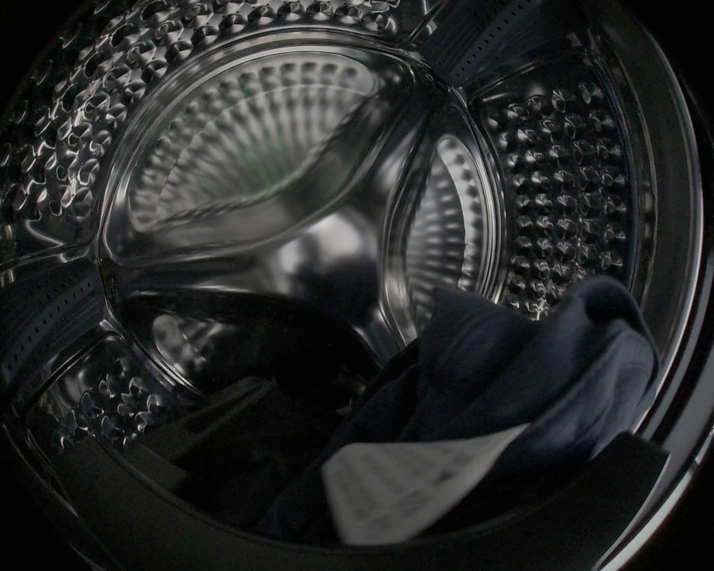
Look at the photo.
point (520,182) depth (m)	0.177
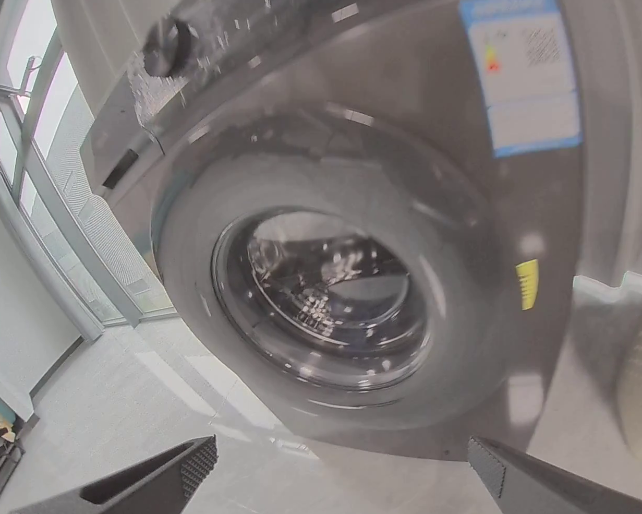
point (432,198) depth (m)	0.217
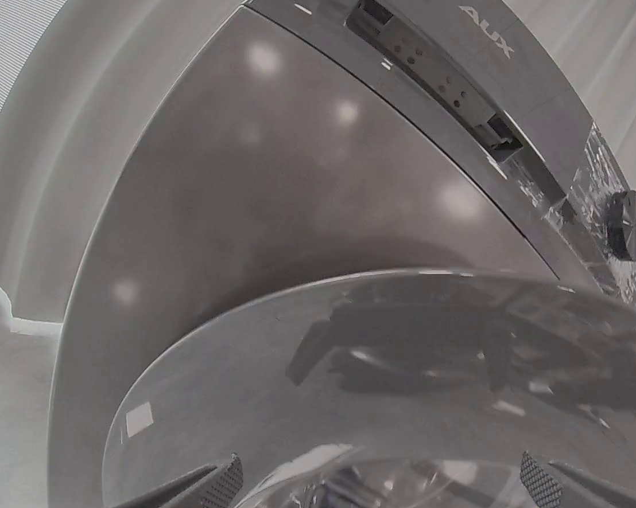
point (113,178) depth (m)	0.151
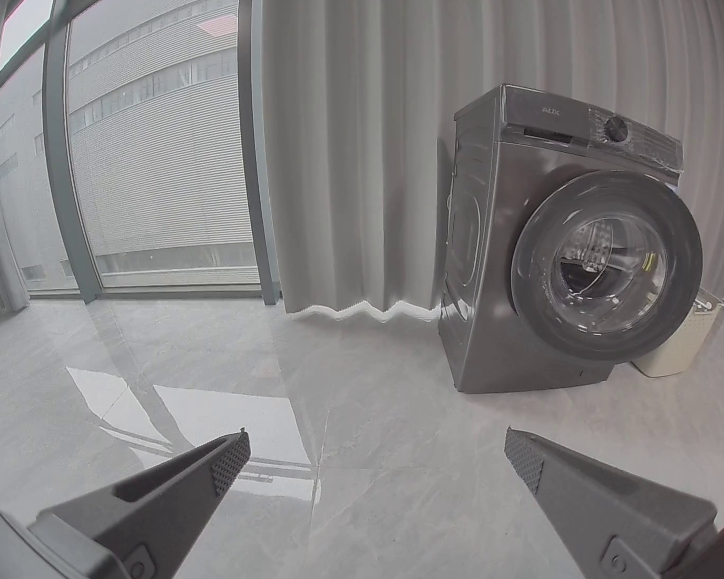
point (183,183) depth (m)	1.239
